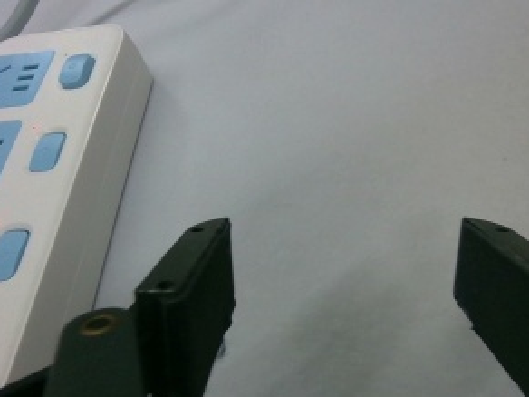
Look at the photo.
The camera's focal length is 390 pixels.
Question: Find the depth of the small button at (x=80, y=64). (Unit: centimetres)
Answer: About 16.6 cm

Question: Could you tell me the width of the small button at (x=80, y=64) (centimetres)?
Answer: About 1.3 cm

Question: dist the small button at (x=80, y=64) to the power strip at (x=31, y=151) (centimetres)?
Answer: About 4.4 cm

